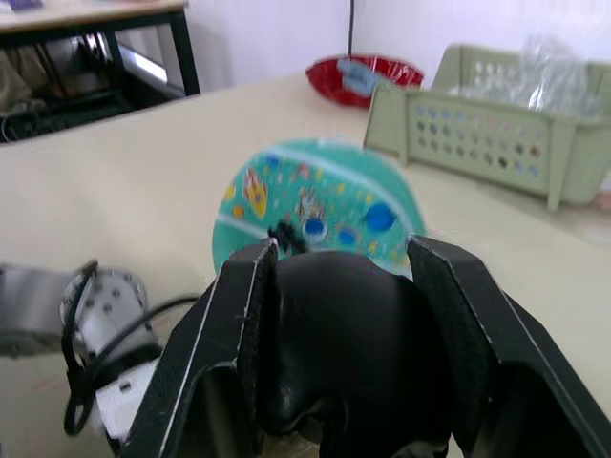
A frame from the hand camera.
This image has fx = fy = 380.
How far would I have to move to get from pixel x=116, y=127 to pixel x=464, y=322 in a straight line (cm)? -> 79.2 centimeters
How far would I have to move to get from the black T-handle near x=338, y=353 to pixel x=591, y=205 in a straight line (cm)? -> 52.4 centimeters
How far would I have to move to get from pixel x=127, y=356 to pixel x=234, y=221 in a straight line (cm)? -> 12.9 centimeters
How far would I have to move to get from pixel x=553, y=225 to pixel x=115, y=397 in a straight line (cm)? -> 47.5 centimeters
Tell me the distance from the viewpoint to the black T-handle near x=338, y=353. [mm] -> 66 millimeters
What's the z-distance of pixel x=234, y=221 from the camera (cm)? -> 32.0 centimeters
